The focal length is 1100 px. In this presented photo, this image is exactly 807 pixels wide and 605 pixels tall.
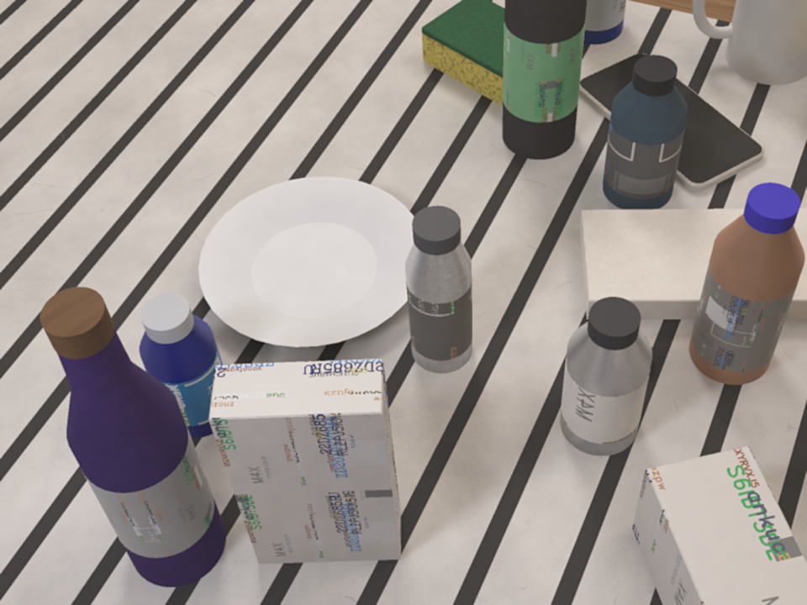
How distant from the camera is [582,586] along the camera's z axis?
0.654 metres

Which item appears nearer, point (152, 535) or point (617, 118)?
point (152, 535)

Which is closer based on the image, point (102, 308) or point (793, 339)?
point (102, 308)

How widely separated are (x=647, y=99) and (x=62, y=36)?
56.4 cm

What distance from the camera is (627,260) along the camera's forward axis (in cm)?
78.6

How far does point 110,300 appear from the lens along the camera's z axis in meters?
0.818

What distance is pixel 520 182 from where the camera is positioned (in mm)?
873

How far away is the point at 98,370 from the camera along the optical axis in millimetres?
523

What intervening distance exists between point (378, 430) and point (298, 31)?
56.1 centimetres

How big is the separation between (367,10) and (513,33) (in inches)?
10.25

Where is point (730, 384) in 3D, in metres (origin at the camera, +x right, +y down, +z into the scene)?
(0.221, 0.055, 0.740)

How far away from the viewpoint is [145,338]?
68.0 cm

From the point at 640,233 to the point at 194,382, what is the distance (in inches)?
13.40

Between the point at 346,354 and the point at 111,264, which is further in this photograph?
the point at 111,264

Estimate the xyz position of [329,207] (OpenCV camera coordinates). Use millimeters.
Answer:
(-57, -74, 854)

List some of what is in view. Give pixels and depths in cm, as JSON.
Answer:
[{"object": "plate", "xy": [308, 261], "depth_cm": 82.6}]

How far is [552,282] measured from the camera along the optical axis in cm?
80.5

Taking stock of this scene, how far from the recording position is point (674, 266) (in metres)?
0.780
